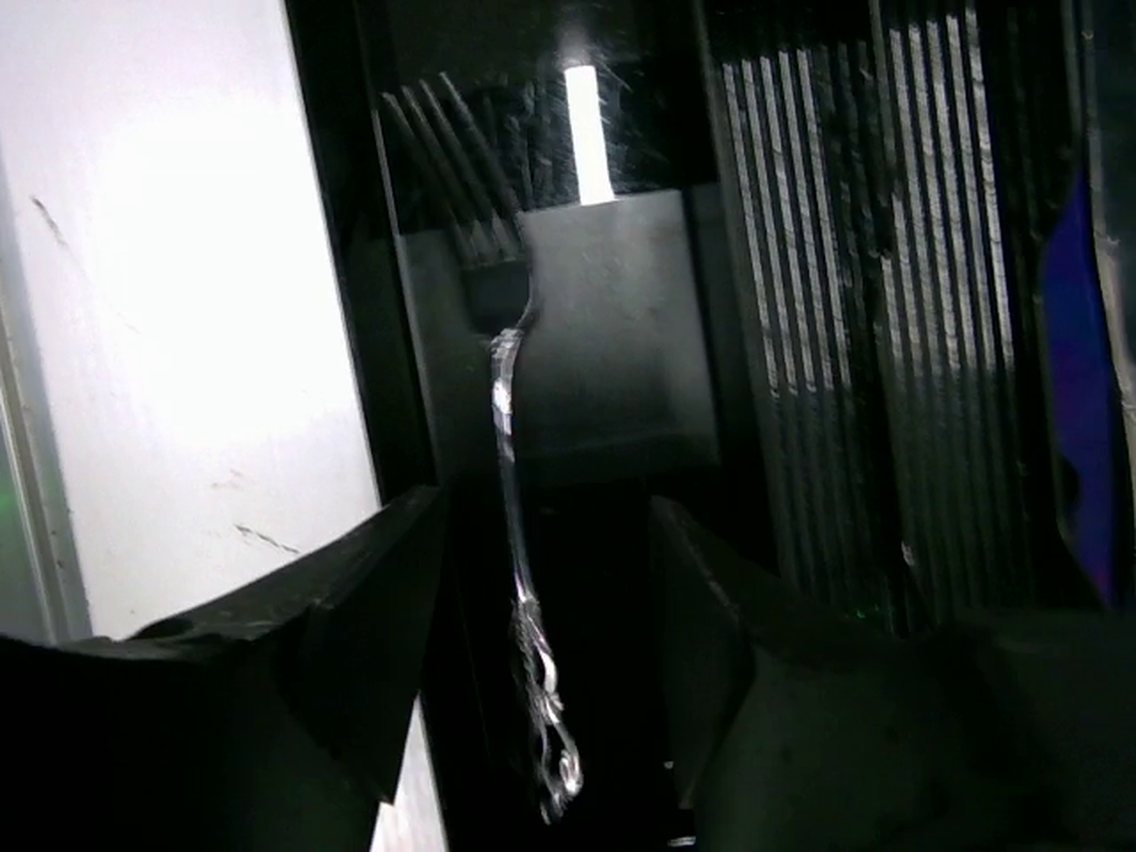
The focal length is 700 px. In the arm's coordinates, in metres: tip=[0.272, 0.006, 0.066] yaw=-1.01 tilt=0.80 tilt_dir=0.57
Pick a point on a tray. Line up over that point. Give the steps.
Tray: pixel (817, 355)
Spot straight below the gripper: (550, 472)
Offset right in the image ≈ 0.076 m
Offset up in the image ≈ 0.034 m
Image right, in the arm's axes = (cos(yaw), sin(yaw)) = (cos(-1.01), sin(-1.01)) = (0.532, -0.847)
Image up, in the arm's axes = (-sin(yaw), cos(yaw)) = (0.847, 0.532)
Move = offset right · image right + offset up · image up = 0.076 · (0.532, -0.847) + 0.034 · (0.847, 0.532) = (0.069, -0.046) m
New position = tip + move = (0.272, 0.006) + (0.069, -0.046) = (0.341, -0.040) m
Distance to move = √(0.069² + (-0.046)²) = 0.083 m
Lined up before the move (within 0.02 m)? 0.083 ≥ 0.02, so no
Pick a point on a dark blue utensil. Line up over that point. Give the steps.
Dark blue utensil: pixel (1076, 375)
Spot straight below the gripper: (550, 472)
Offset right in the image ≈ 0.147 m
Offset up in the image ≈ 0.029 m
Image right, in the arm's axes = (cos(yaw), sin(yaw)) = (cos(-1.01), sin(-1.01)) = (0.532, -0.847)
Image up, in the arm's axes = (-sin(yaw), cos(yaw)) = (0.847, 0.532)
Move = offset right · image right + offset up · image up = 0.147 · (0.532, -0.847) + 0.029 · (0.847, 0.532) = (0.103, -0.109) m
New position = tip + move = (0.272, 0.006) + (0.103, -0.109) = (0.375, -0.103) m
Distance to move = √(0.103² + (-0.109)²) = 0.150 m
Lined up before the move (within 0.02 m)? 0.150 ≥ 0.02, so no
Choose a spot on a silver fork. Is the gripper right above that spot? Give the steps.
Silver fork: pixel (504, 382)
Spot straight below the gripper: (550, 472)
Offset right in the image ≈ -0.013 m
Offset up in the image ≈ 0.026 m
Image right, in the arm's axes = (cos(yaw), sin(yaw)) = (cos(-1.01), sin(-1.01)) = (0.532, -0.847)
Image up, in the arm's axes = (-sin(yaw), cos(yaw)) = (0.847, 0.532)
Move = offset right · image right + offset up · image up = -0.013 · (0.532, -0.847) + 0.026 · (0.847, 0.532) = (0.015, 0.025) m
New position = tip + move = (0.272, 0.006) + (0.015, 0.025) = (0.287, 0.031) m
Distance to move = √(0.015² + 0.025²) = 0.029 m
Lined up (within 0.02 m)? 0.029 ≥ 0.02, so no
